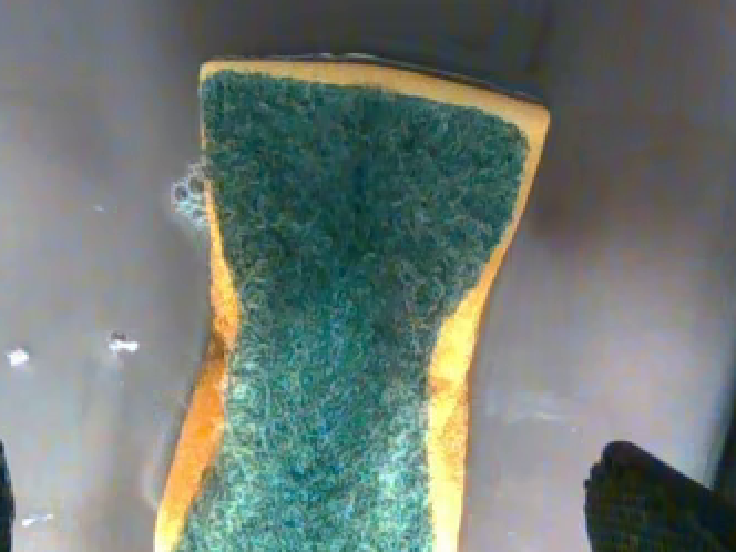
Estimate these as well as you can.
Up or down relative to the camera picture to get the arm pointing at the sponge at [371, 156]?
[A] down
[B] up
-> B
Is the sponge at [371, 156] further left than the gripper is?
[A] No
[B] Yes
-> A
Would moving the gripper 1.8 in in its pointing direction leave it still before the sponge at [371, 156]?
[A] Yes
[B] No
-> B
